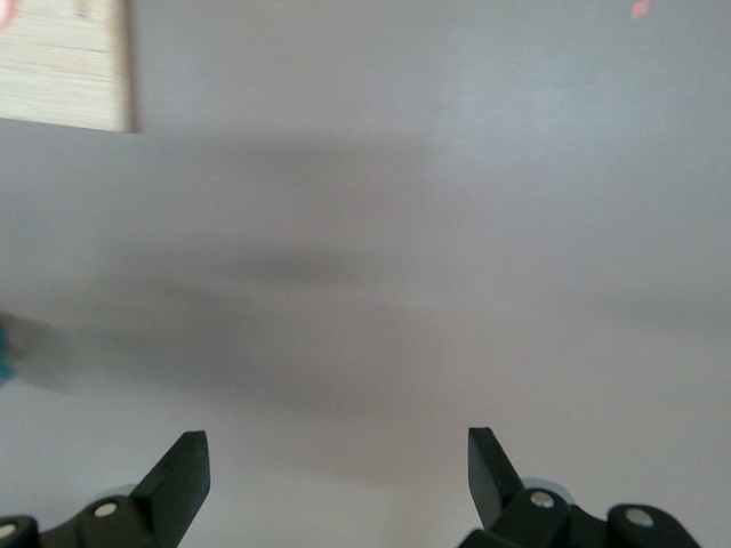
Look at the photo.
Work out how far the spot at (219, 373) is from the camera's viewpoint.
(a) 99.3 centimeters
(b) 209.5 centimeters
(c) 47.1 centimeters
(c)
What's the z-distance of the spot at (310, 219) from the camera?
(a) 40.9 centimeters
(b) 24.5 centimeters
(a)
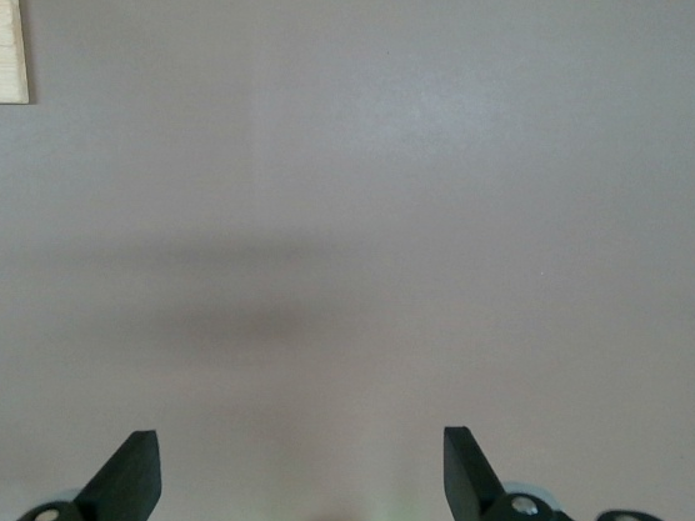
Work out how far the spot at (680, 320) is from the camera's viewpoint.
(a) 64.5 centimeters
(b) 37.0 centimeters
(a)
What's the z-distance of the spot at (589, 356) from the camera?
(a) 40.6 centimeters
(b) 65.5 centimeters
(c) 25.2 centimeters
(b)
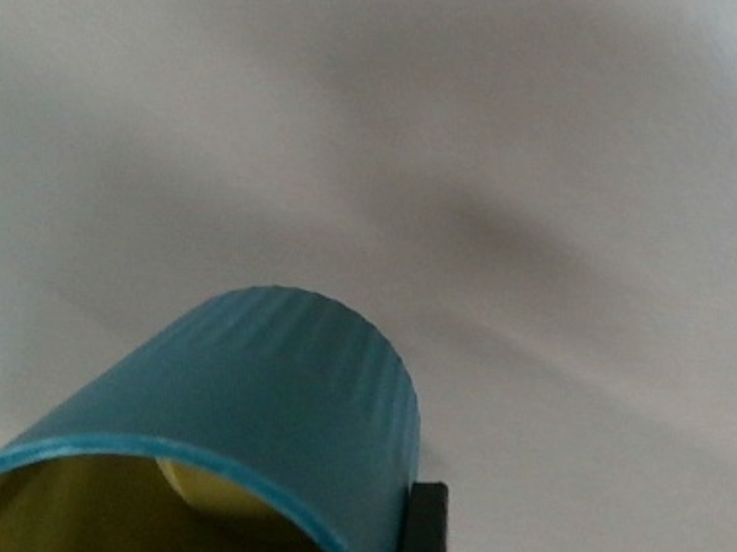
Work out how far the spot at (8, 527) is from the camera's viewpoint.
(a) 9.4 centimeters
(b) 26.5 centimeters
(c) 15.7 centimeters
(c)
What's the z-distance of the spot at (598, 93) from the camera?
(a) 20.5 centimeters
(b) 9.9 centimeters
(a)
